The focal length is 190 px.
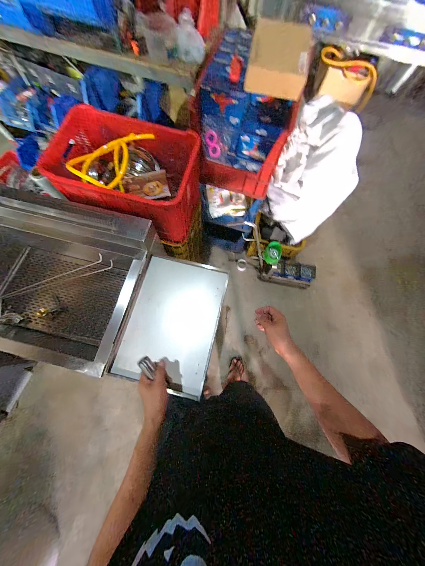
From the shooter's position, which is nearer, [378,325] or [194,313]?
[194,313]

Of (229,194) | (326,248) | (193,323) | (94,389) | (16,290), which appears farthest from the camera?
(326,248)

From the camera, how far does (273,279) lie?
154.7cm

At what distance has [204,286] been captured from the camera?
29.86 inches

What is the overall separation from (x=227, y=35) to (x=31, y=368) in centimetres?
223.8

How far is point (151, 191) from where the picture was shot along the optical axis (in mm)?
790

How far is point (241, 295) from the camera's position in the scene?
167.4cm

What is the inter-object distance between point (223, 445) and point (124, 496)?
253mm

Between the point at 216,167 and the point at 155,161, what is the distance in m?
0.29

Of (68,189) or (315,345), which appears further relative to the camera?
(315,345)

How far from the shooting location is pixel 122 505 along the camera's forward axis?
0.35 m

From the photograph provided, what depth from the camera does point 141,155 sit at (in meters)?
0.82

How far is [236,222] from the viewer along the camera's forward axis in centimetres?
121.2

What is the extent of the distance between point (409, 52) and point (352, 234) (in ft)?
5.21

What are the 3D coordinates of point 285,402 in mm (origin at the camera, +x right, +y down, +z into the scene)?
(515, 841, 1345)

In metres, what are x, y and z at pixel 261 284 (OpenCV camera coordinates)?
(0.411, 0.013, 1.616)

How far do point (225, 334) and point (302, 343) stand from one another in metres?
0.66

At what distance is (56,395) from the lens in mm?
1321

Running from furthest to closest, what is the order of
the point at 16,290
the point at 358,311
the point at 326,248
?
1. the point at 326,248
2. the point at 358,311
3. the point at 16,290

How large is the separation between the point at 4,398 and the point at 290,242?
2205 millimetres

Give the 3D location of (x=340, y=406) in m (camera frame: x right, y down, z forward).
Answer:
(0.272, 0.262, 0.405)

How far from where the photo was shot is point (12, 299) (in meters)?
0.87
